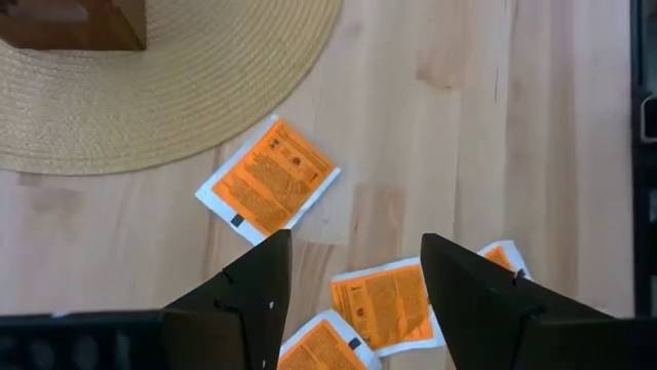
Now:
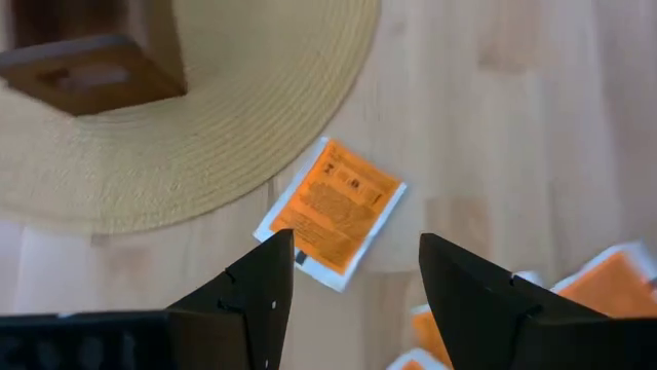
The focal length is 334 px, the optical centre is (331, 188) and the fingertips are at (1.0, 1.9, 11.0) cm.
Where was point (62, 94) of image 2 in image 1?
[11, 21]
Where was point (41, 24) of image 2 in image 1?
out of view
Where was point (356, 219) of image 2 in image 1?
[293, 192]
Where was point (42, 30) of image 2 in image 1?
out of view
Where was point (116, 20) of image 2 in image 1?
out of view
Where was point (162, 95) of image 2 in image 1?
[120, 46]
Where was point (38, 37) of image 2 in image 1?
out of view
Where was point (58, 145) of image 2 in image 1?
out of view
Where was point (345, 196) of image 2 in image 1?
[285, 171]
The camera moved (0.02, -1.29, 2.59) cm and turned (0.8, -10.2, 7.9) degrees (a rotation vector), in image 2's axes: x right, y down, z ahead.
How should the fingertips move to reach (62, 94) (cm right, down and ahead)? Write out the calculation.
Match in image 1: (11, 21)
Lens distortion: small
Corrected for the turn = (11, 21) rotated by (-0.8, 10.2, -7.9) degrees = (95, 84)
Disparity in x = 95 - 62 = 33 px
Pixels from centre = 95 - 331 = -236 px
Depth = (focal length * move right - pixels from centre * move ahead) / disparity = (334 * 0.02 - (-236) * 2.59) / 33 = (6.68 - (-611.24)) / 33 = 617.92 / 33 = 18.7 cm
Right of the camera ≈ -15.3 cm
Down from the camera ≈ -5.3 cm
From the fingertips = (right, down, depth) - fingertips = (-15.3, -5.3, 18.7) - (1.0, 1.9, 11.0) = (-16.3, -7.2, 7.7) cm
Between the fingers? no
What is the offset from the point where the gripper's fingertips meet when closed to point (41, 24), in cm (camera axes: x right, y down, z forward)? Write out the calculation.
Match in image 1: out of view, so can't triangulate
Depth ≈ 20.5 cm
Right of the camera ≈ -18.0 cm
Down from the camera ≈ -10.2 cm
From the fingertips = (right, down, depth) - fingertips = (-18.0, -10.2, 20.5) - (1.0, 1.9, 11.0) = (-19.0, -12.1, 9.5) cm
Between the fingers? no
